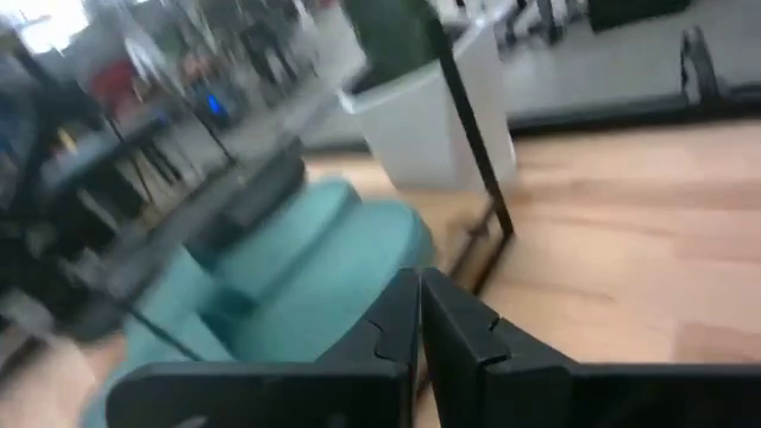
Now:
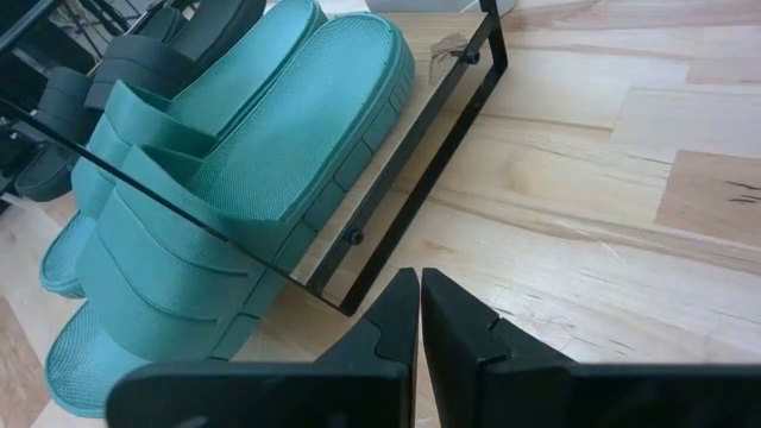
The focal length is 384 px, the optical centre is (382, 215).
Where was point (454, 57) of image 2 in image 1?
[466, 232]
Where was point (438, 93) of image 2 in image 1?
[452, 263]
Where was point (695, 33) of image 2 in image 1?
[672, 213]
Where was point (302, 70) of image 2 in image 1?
[335, 242]
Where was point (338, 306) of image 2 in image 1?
out of view
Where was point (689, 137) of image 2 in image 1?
[686, 308]
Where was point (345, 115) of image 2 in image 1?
[371, 286]
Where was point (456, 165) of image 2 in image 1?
hidden
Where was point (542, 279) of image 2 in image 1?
out of view
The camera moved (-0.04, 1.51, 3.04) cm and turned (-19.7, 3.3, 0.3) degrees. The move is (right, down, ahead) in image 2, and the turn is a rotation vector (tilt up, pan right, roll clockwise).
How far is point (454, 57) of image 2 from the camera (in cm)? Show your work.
Match in image 1: (466, 232)
Lens distortion: small
Without the rotation = (466, 232) rotated by (19.7, -3.3, -0.3) degrees = (446, 97)
Parallax in y = 97 - 57 = 40 px
Pixels from centre = 97 - 215 = -118 px
Depth = (focal length · move down - pixels from centre · move ahead) / parallax = (384 · 1.51 - (-118) · 3.04) / 40 = (579.84 - (-358.72)) / 40 = 938.56 / 40 = 23.5 cm
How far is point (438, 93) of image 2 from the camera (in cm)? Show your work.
Match in image 1: (452, 263)
Lens distortion: small
Without the rotation = (452, 263) rotated by (19.7, -3.3, -0.3) degrees = (430, 129)
Parallax in y = 129 - 93 = 36 px
Pixels from centre = 129 - 215 = -86 px
Depth = (focal length · move down - pixels from centre · move ahead) / parallax = (384 · 1.51 - (-86) · 3.04) / 36 = (579.84 - (-261.44)) / 36 = 841.28 / 36 = 23.4 cm
